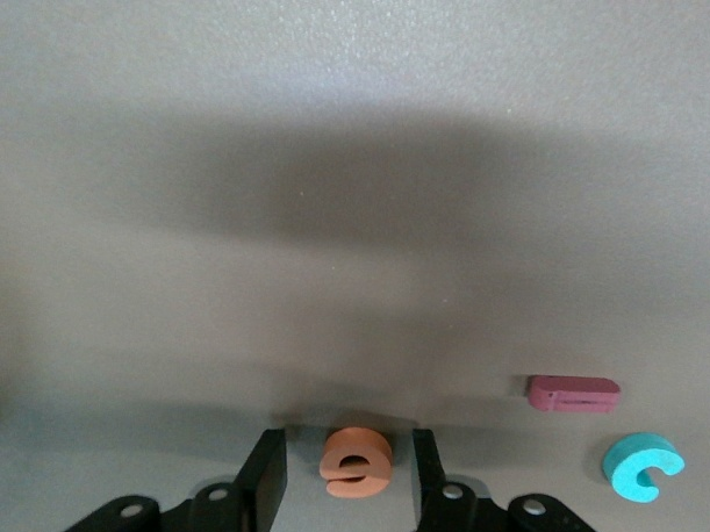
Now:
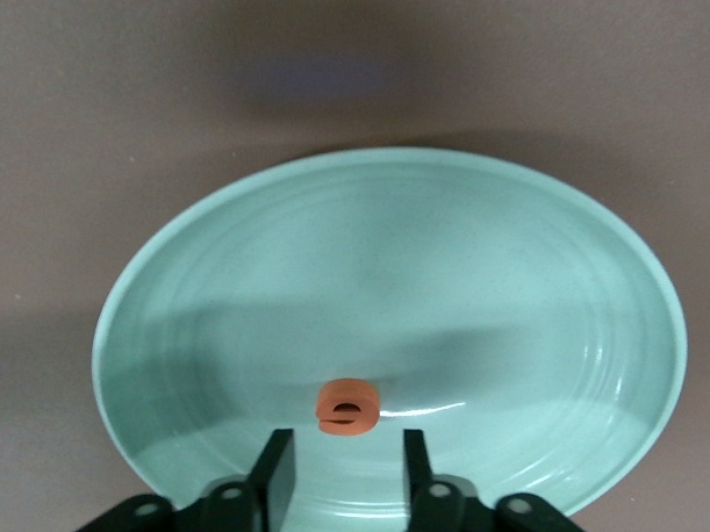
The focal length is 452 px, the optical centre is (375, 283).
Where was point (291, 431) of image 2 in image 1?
on the gripper
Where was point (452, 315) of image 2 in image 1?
out of view
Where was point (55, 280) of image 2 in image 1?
out of view
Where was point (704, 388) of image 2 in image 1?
[67, 430]
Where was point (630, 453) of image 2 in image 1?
out of view
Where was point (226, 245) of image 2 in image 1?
out of view
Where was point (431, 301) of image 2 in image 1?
out of view
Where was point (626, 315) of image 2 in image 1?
out of view
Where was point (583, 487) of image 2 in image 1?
out of view
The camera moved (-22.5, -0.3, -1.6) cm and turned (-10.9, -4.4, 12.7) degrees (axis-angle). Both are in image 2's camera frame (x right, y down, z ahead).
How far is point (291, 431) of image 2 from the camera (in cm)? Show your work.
Same point in image 1: it moves with the camera, so can't triangulate
Estimated depth ≈ 15.9 cm
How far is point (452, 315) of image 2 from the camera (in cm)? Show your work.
Same point in image 1: out of view, so can't triangulate
Estimated depth ≈ 15.8 cm
